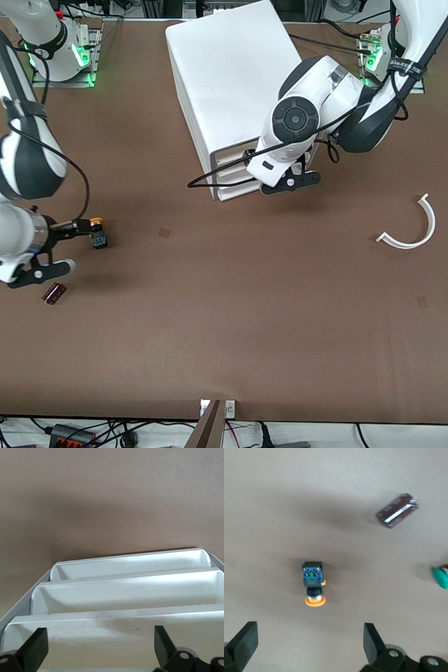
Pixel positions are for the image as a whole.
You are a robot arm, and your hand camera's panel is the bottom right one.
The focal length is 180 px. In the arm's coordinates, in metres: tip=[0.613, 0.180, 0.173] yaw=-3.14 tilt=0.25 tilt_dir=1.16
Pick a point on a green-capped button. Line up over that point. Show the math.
Green-capped button: at (447, 577)
Going straight down, the gripper lands at: (327, 559)
Gap right in the picture: about 0.200 m
Gap up in the picture: about -0.015 m
Picture right, in the arm's axes = (cos(yaw), sin(yaw)) = (cos(-3.14), sin(-3.14)) = (-1.000, -0.002)
Picture up, in the arm's axes = (-sin(yaw), cos(yaw)) = (0.002, -1.000)
Move = gap right * picture right + gap up * picture up = 0.200 * (-1.000, -0.002) + (-0.015) * (0.002, -1.000) = (-0.200, 0.015) m
Target = tip + move = (0.613, 0.180) + (-0.200, 0.015) = (0.413, 0.195) m
Distance to move = sqrt((-0.200)^2 + 0.015^2) = 0.201 m
Lined up to begin with (within 0.02 m)? 0.201 >= 0.02, so no
